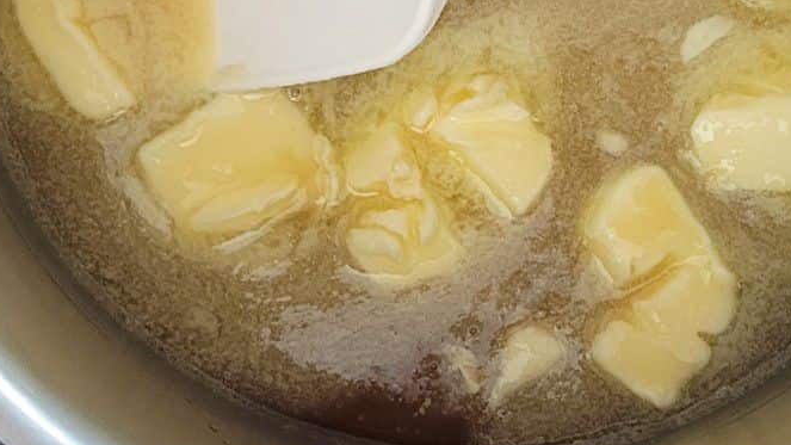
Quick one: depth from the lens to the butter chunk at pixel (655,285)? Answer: Approximately 32.8 cm.
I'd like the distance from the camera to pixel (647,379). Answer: Approximately 32.8 cm.
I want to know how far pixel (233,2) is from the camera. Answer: Approximately 32.5 cm.
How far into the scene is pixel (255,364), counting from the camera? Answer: Approximately 33.2 cm.
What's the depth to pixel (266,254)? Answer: Approximately 33.1 cm.
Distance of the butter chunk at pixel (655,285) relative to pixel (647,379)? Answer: Approximately 1.6 cm.
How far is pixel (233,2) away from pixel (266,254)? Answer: Approximately 4.4 cm.
